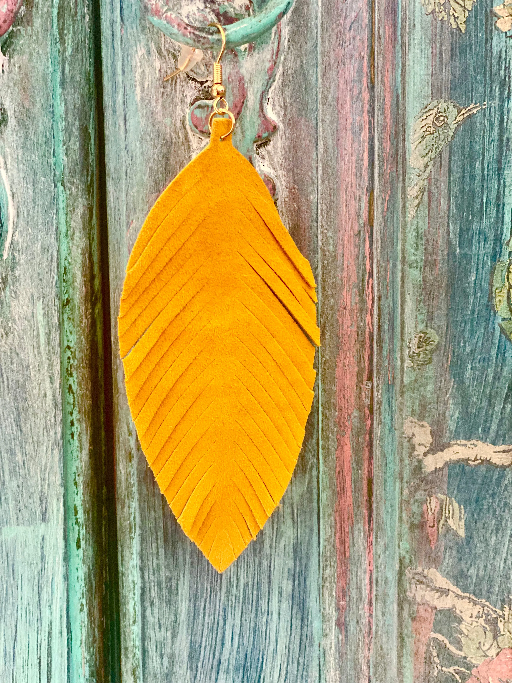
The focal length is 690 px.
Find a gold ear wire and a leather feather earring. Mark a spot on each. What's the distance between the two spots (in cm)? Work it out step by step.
Gold ear wire: pixel (220, 87), depth ≈ 14.8 cm
Leather feather earring: pixel (220, 343), depth ≈ 15.2 cm
Offset in the image plane ≈ 5.5 cm
Depth offset = 15.2 - 14.8 = 0.4 cm
Distance = √(offset in the image plane² + depth offset²) = √(5.5² + 0.4²) = 5.5 cm
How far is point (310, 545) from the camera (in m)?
0.172
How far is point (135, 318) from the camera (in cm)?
15.0
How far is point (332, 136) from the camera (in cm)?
16.3
